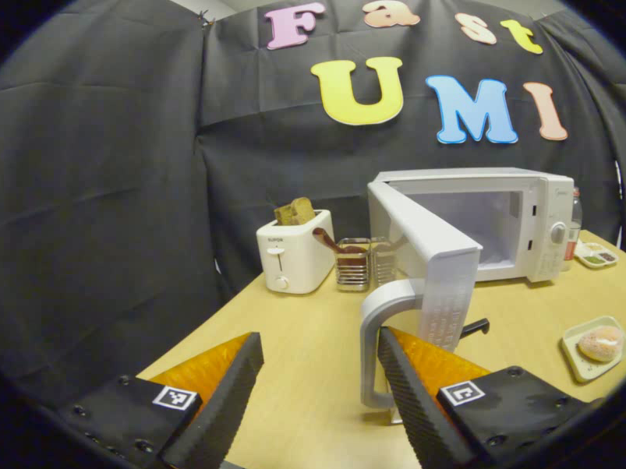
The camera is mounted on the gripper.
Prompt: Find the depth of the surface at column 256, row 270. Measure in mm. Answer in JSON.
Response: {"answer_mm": 1020}

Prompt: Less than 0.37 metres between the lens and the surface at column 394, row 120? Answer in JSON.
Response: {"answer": false}

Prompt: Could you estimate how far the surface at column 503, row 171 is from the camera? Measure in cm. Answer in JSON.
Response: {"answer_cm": 51.0}

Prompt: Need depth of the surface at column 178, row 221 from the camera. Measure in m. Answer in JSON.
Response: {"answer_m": 0.785}

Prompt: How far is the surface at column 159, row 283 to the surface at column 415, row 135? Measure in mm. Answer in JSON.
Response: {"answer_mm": 1084}

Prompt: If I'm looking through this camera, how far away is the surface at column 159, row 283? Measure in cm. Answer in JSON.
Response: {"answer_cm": 72.8}

